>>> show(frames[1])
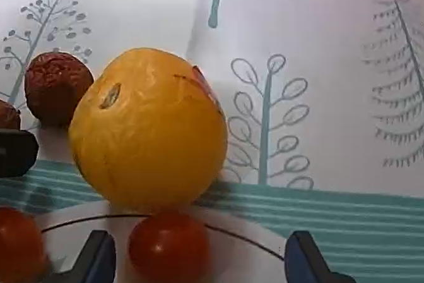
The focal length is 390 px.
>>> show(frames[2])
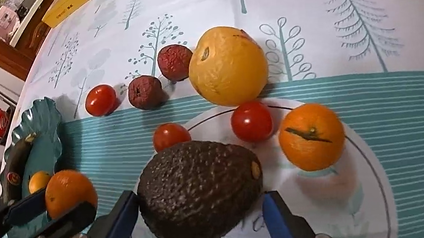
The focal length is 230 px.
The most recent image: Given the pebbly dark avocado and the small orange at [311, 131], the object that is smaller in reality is the small orange.
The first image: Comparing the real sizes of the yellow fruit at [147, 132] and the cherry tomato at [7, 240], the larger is the yellow fruit.
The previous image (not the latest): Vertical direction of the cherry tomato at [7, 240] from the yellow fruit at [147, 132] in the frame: down
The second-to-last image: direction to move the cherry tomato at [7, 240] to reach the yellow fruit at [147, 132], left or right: right
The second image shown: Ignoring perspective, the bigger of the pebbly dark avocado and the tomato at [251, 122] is the pebbly dark avocado.
